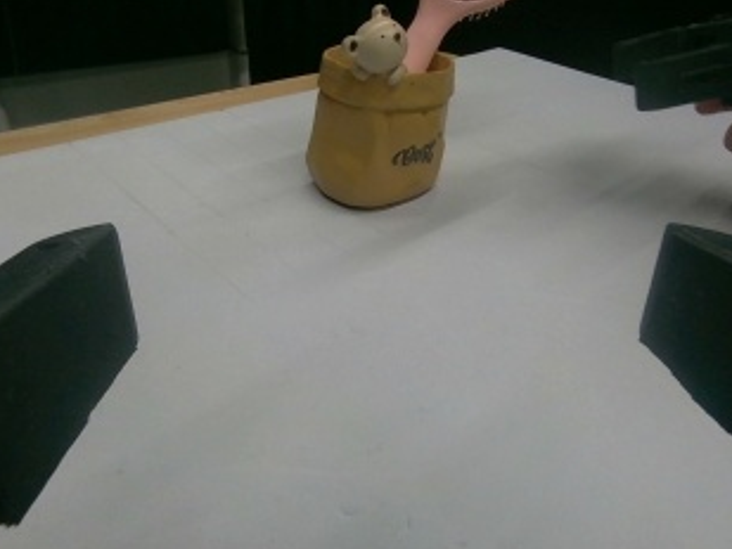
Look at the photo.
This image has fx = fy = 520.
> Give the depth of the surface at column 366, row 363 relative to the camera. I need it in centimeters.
20.5
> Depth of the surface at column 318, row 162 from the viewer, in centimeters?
30.1
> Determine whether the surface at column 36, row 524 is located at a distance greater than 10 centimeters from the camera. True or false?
True
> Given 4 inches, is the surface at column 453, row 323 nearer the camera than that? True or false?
False
